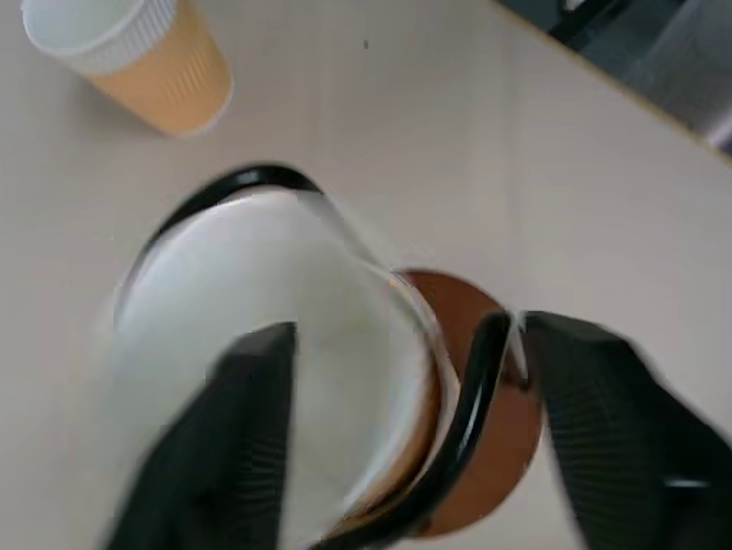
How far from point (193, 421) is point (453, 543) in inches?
5.33

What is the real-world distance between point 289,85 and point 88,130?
0.393 feet

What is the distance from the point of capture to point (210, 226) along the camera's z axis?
13.7 cm

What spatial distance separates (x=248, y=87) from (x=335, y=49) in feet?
0.162

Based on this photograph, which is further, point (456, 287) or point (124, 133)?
point (124, 133)

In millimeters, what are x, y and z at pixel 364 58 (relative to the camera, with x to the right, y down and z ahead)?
(-1, -107, 277)

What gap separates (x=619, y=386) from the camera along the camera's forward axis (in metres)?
0.075

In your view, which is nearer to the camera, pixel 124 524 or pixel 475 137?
pixel 124 524

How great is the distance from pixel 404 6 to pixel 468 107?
6.8 cm

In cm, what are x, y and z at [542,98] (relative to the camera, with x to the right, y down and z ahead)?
(7.7, -7.7, 24.7)

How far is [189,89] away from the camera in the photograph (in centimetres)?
26.6

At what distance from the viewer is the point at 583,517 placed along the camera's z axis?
84 millimetres

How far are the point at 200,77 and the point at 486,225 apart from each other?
15.2 centimetres

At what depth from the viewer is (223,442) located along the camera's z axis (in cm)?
6.8

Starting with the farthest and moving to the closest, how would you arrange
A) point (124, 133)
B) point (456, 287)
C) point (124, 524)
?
point (124, 133)
point (456, 287)
point (124, 524)

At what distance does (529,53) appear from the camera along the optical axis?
254mm

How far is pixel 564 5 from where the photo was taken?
95.7 centimetres

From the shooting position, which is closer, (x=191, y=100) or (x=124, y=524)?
(x=124, y=524)

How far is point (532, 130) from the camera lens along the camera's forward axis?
24.4 centimetres

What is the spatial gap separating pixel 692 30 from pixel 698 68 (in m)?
0.026

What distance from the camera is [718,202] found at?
0.220 m

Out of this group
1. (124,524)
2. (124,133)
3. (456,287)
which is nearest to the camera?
(124,524)

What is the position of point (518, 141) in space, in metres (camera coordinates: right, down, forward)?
(0.065, -0.057, 0.244)
